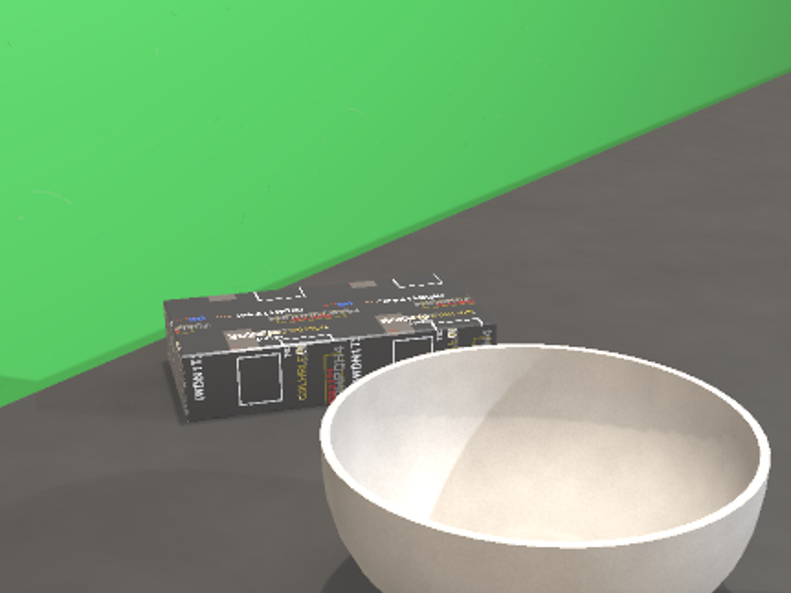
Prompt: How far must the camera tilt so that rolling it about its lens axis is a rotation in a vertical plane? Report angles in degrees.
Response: 20

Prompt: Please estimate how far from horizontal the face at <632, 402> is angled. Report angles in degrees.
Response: 82

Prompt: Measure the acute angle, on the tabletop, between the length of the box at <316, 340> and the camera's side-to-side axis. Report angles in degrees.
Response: 16

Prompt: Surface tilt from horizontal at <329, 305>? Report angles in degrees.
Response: 0

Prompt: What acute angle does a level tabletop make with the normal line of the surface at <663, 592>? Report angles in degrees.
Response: 12

